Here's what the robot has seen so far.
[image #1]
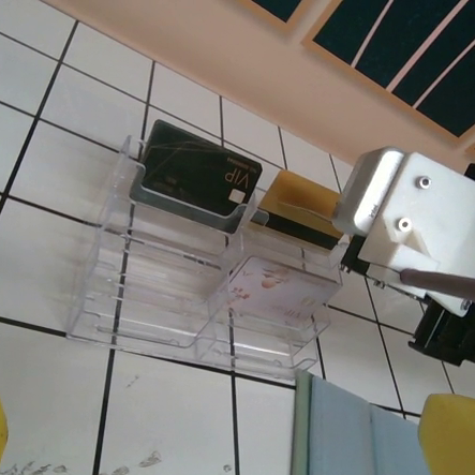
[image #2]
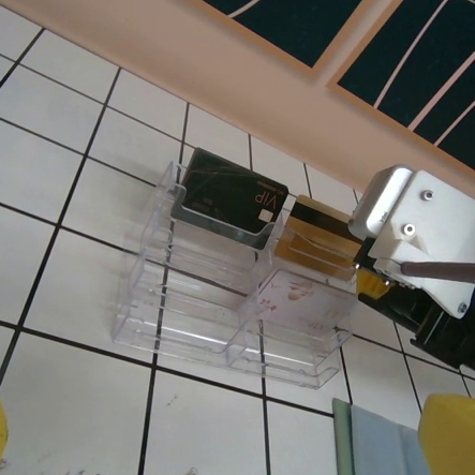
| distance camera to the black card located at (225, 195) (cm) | 32 |
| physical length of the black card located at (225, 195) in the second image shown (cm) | 8 |
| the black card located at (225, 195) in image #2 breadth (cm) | 5 |
